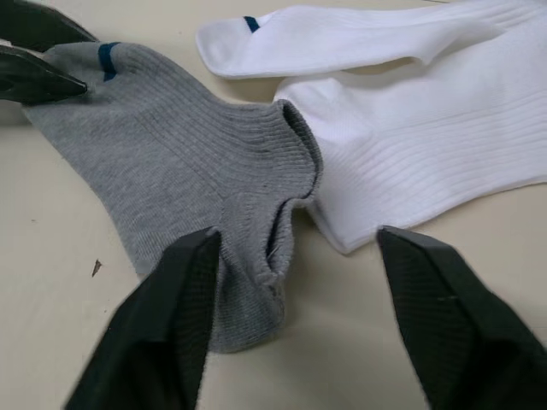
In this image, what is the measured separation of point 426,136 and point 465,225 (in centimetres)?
4.1

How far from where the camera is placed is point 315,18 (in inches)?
7.34

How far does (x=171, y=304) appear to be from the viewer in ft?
0.213

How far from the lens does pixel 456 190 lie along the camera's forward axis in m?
0.128

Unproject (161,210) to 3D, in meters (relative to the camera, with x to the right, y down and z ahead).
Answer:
(-0.050, 0.003, 0.146)

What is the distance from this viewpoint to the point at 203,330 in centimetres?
8.2

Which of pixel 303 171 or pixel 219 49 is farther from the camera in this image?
pixel 219 49

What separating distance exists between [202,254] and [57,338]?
0.081 metres

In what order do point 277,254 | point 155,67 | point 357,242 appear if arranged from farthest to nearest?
1. point 155,67
2. point 357,242
3. point 277,254

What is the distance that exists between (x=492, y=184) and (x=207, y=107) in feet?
0.431

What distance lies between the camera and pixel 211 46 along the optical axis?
18.7 centimetres

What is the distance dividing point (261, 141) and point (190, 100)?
56 millimetres

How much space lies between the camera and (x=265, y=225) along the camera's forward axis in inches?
4.32

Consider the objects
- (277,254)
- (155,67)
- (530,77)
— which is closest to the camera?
(277,254)

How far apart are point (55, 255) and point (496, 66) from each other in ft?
0.707

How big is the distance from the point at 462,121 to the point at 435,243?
0.088 meters

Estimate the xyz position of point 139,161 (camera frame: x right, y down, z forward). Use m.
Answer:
(-0.064, -0.020, 0.159)

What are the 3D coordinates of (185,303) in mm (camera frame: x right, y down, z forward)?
(-18, 20, 68)

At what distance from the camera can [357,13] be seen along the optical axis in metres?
0.188

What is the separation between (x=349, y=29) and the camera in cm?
17.8

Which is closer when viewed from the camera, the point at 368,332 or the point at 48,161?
the point at 368,332

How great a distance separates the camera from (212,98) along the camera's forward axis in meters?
0.167

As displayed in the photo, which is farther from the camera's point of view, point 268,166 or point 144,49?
point 144,49
